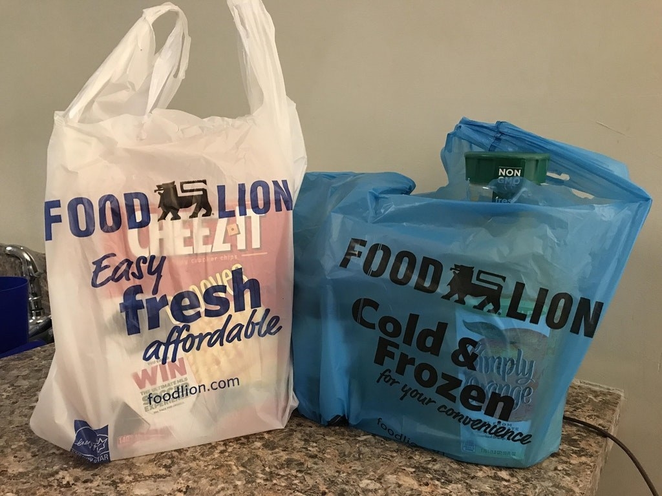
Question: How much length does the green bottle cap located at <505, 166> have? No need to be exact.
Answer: 73 mm.

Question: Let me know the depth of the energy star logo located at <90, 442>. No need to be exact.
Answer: 694 mm.

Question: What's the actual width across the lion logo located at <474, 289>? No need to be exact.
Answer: 48 mm.

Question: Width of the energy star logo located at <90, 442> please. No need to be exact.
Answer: 36 mm.

